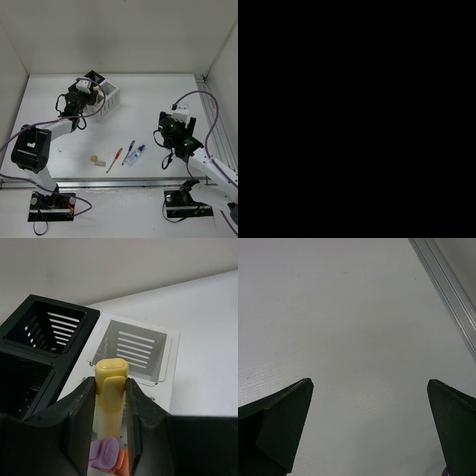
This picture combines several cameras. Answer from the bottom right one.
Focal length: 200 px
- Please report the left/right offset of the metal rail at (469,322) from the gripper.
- 0.210 meters right
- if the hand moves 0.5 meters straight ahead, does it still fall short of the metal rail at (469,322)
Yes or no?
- no
